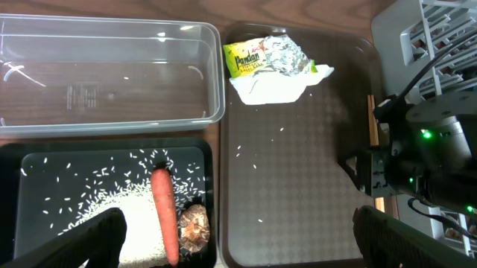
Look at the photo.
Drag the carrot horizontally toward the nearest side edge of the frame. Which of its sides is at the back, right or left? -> right
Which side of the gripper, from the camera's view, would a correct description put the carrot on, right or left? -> left
